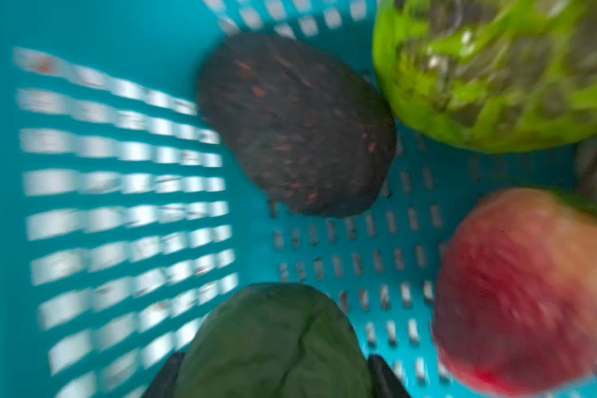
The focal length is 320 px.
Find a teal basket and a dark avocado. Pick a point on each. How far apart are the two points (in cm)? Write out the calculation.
Teal basket: pixel (111, 225), depth ≈ 9.8 cm
Dark avocado: pixel (298, 117), depth ≈ 10.7 cm
Gap across the image ≈ 6.6 cm
Depth gap = 10.7 − 9.8 = 0.9 cm
Distance = √(gap across the image² + depth gap²) = √(6.6² + 0.9²) = 6.7 cm
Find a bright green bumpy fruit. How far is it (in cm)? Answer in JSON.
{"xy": [544, 13], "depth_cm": 7.5}
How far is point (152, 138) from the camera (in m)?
0.117
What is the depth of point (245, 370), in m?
0.069
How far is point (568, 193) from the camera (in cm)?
9.9
